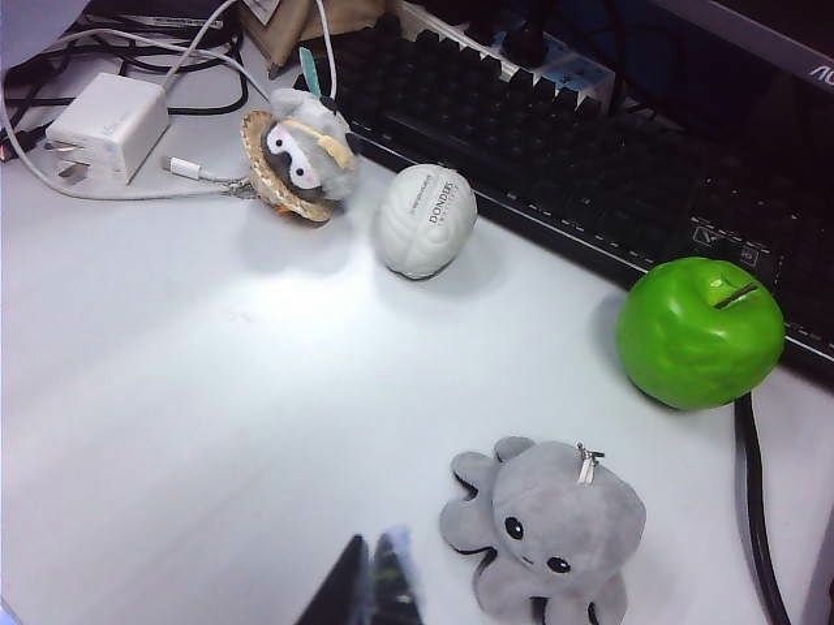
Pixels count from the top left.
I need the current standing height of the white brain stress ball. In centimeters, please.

5 centimeters

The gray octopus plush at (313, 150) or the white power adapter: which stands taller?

the gray octopus plush

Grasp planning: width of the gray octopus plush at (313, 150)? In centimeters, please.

6 centimeters

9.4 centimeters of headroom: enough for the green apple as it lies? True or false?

true

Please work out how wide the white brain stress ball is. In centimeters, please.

5 centimeters

